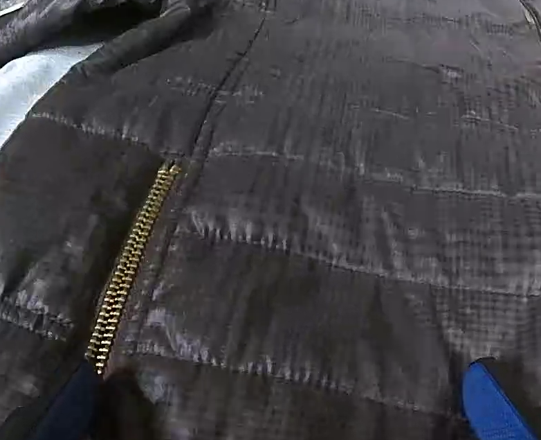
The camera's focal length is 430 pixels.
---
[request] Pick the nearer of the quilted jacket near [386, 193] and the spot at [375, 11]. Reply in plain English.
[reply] The nearer one is the quilted jacket near [386, 193].
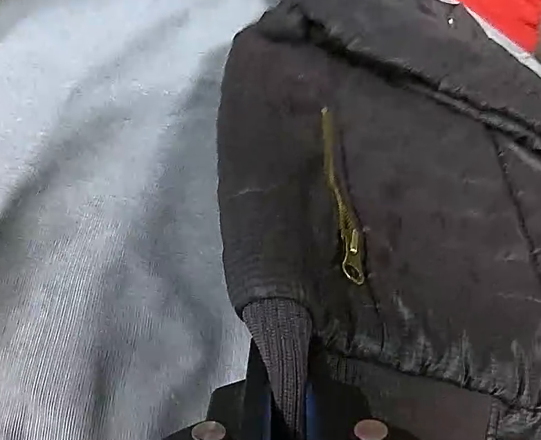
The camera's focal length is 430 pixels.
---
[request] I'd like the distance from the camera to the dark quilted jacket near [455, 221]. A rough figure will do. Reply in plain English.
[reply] 25 cm from the camera.
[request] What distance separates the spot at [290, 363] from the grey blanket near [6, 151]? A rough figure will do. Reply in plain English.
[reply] ~20 cm
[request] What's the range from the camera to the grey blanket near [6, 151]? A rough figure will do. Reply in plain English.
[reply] Looks like 20 cm.
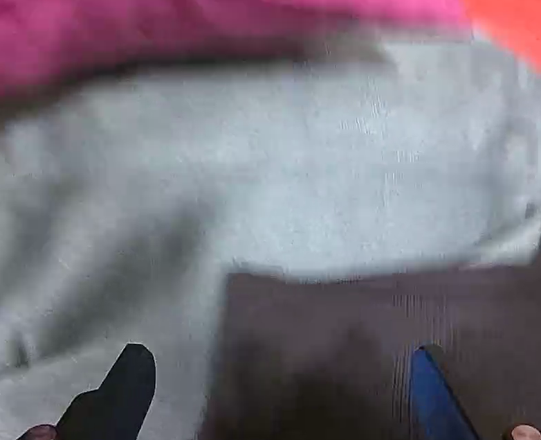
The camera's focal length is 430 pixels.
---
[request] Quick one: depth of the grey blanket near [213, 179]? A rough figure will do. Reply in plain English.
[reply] Depth: 16 cm.
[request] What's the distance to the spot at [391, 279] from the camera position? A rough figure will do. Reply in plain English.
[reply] Somewhere near 16 cm.
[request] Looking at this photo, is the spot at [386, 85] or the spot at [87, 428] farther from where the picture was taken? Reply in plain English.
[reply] The spot at [386, 85], I'd say.
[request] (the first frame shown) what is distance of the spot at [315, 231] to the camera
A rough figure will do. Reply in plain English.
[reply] About 12 cm from the camera.
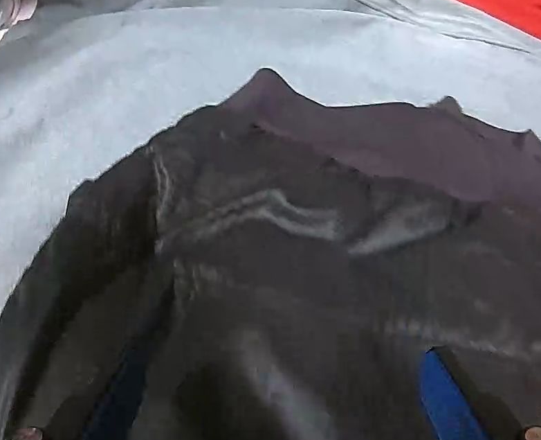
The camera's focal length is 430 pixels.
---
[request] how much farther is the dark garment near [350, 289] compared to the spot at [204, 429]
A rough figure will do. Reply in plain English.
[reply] About 4 cm.
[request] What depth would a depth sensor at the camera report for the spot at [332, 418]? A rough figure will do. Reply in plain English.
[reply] Roughly 12 cm.
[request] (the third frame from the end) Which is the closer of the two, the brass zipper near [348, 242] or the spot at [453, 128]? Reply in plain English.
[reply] The brass zipper near [348, 242], I think.
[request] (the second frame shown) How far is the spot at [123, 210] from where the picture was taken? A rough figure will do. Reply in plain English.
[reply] 20 cm or so.
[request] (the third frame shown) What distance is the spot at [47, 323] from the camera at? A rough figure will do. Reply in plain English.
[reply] 15 cm.
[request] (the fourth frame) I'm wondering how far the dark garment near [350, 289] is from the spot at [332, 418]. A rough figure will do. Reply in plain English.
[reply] About 5 cm.
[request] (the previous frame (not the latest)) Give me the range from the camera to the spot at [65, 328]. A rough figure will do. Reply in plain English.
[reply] The camera is 15 cm from the spot at [65, 328].
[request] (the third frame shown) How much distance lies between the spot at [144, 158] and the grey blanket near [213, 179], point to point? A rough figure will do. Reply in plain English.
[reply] Roughly 3 cm in a straight line.
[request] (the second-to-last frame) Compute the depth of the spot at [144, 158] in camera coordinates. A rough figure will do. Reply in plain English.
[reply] I'd say 16 cm.
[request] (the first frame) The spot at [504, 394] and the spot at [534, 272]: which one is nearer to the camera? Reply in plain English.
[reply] Looks like the spot at [504, 394].
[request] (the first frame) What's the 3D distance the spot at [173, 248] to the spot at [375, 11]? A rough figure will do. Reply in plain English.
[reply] It's about 18 cm.
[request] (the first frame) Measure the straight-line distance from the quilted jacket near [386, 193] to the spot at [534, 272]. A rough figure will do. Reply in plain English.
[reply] 5 cm
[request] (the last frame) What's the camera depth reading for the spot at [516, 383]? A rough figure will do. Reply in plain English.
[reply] 13 cm from the camera.
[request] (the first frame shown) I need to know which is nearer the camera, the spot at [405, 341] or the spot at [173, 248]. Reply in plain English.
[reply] Should be the spot at [405, 341].
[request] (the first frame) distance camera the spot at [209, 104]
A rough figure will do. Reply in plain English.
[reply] It's roughly 16 cm from the lens.
